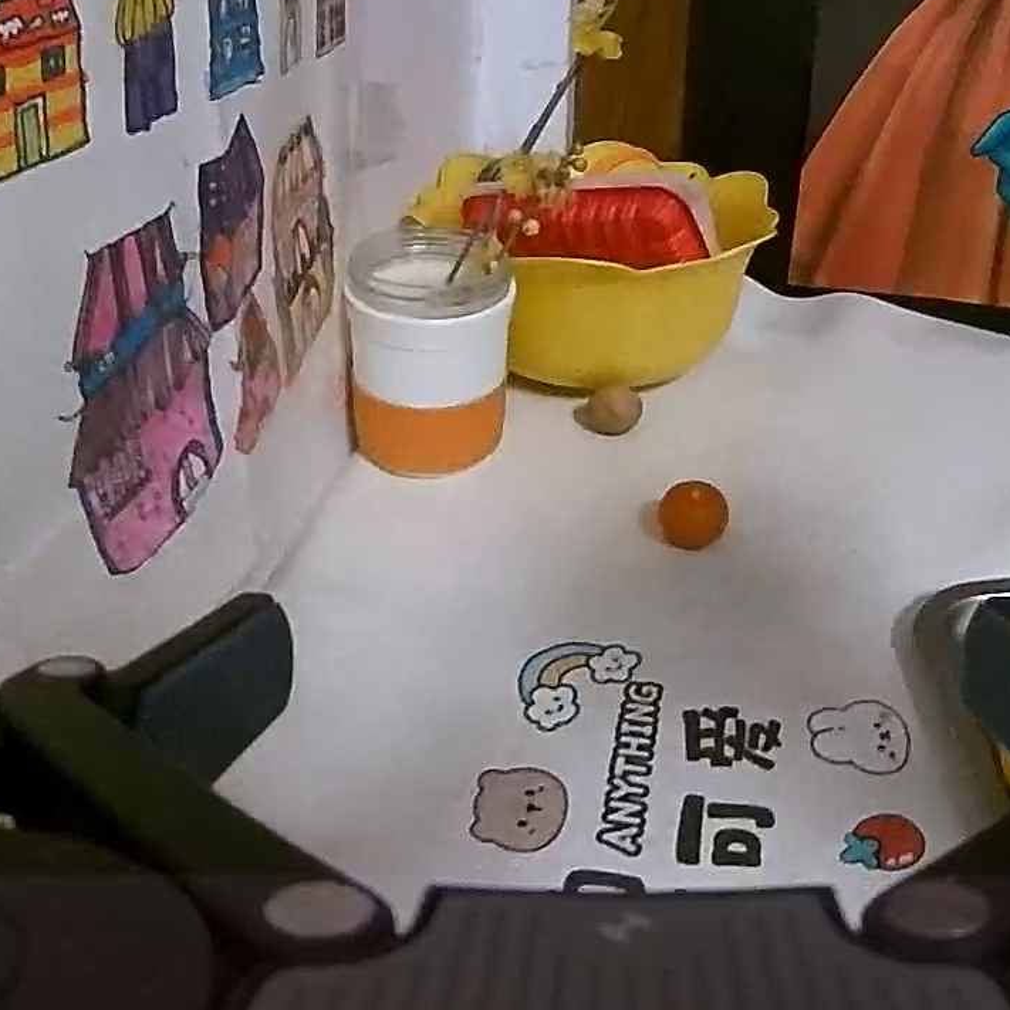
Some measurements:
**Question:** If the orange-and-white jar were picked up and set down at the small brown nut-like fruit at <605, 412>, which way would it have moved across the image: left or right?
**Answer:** right

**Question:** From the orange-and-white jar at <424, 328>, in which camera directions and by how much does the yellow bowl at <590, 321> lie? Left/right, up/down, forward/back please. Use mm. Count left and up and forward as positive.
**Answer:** (-74, +5, +80)

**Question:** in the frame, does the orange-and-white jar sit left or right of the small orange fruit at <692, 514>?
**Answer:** left

